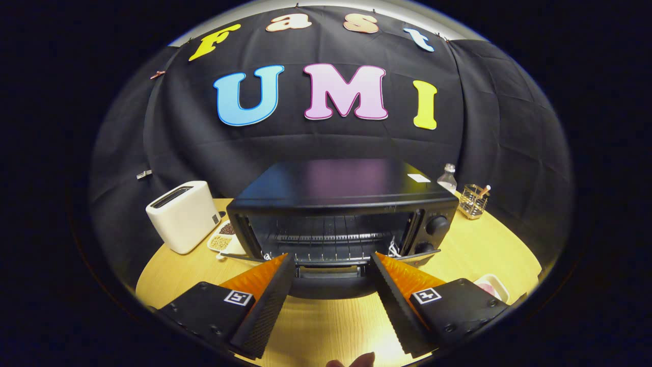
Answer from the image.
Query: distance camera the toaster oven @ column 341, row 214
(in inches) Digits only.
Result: 7
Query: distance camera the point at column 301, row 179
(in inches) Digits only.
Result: 10
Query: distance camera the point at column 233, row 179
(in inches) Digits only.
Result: 26
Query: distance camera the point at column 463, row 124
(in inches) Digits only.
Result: 26
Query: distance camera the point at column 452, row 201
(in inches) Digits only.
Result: 7
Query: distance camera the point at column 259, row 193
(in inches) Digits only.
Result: 8
